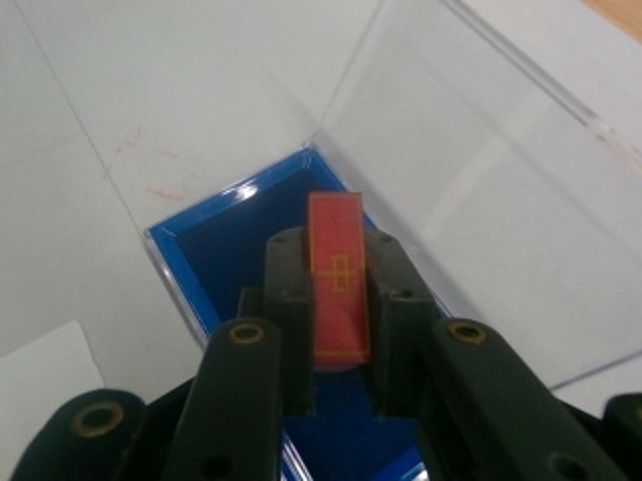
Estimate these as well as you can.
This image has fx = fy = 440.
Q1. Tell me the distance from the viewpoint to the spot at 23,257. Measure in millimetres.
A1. Somewhere near 186 millimetres.

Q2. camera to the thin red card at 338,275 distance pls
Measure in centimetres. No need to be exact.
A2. About 9 centimetres from the camera.

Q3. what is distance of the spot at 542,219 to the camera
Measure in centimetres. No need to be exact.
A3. The camera is 21 centimetres from the spot at 542,219.

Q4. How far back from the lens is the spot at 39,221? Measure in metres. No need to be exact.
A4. 0.19 metres.

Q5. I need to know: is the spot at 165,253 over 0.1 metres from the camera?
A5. Yes.

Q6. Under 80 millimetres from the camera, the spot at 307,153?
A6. No.

